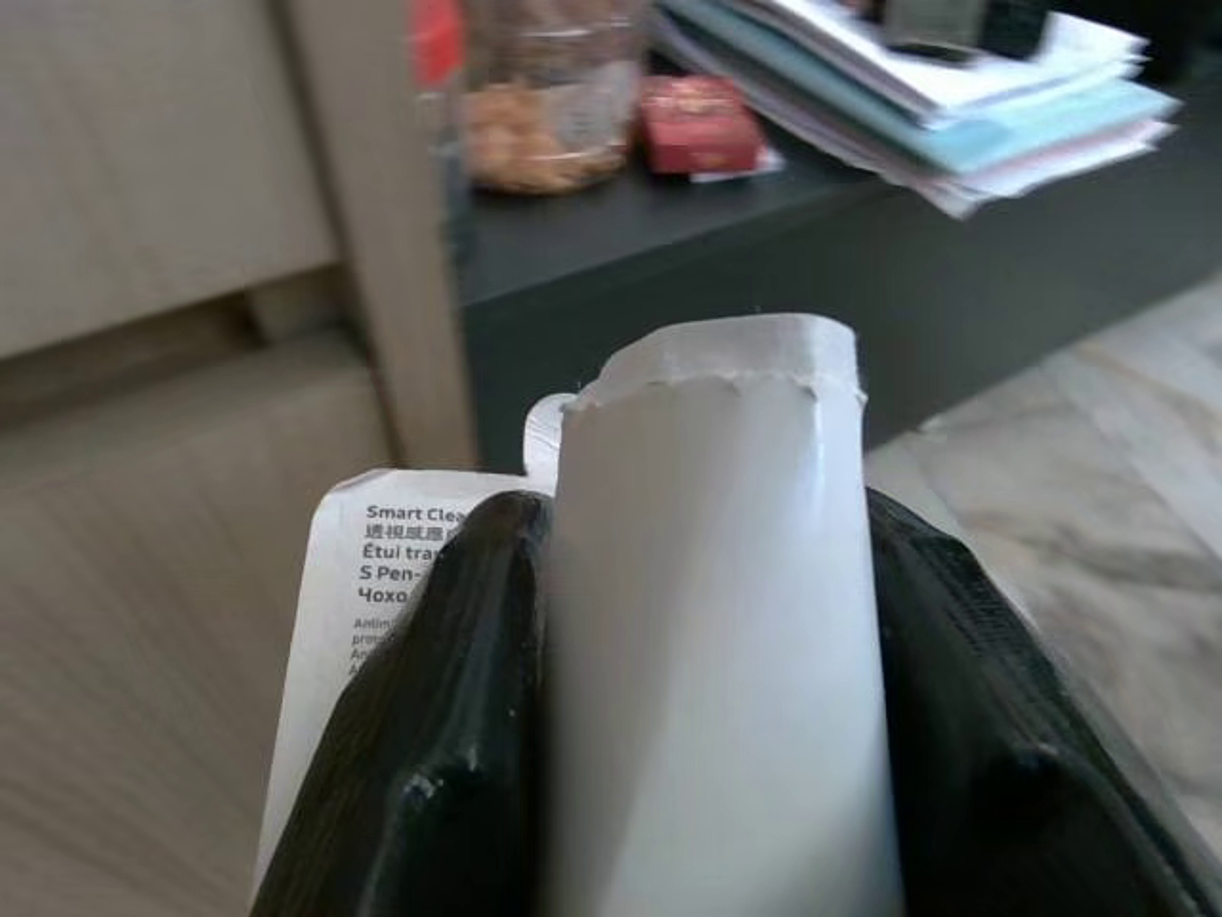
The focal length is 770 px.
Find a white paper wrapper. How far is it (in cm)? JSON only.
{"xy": [722, 784], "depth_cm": 5.8}
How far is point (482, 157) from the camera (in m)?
0.37
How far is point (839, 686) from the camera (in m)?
0.06
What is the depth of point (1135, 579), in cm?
91.7
